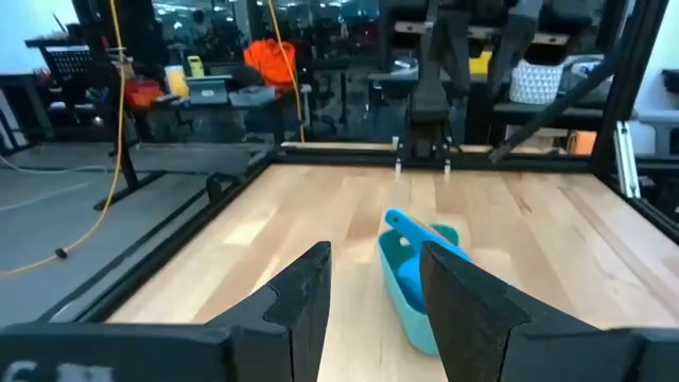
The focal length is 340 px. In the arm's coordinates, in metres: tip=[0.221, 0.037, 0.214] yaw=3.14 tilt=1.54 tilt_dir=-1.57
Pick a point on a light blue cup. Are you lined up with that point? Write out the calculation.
Light blue cup: at (422, 345)
Going straight down, the gripper lands: below the picture
Offset right in the picture ~ 0.061 m
Offset up in the picture ~ 0.153 m
Picture right, in the arm's axes = (cos(yaw), sin(yaw)) = (cos(3.14), sin(3.14)) = (-1.000, 0.002)
Picture up, in the arm's axes = (-sin(yaw), cos(yaw)) = (-0.002, -1.000)
Move = offset right * picture right + offset up * picture up = 0.061 * (-1.000, 0.002) + 0.153 * (-0.002, -1.000) = (-0.061, -0.153) m
Goal = tip + move = (0.221, 0.037) + (-0.061, -0.153) = (0.160, -0.116) m
Distance to move = sqrt((-0.061)**2 + (-0.153)**2) = 0.165 m
Lined up (within 0.02 m)? 0.165 >= 0.02, so no
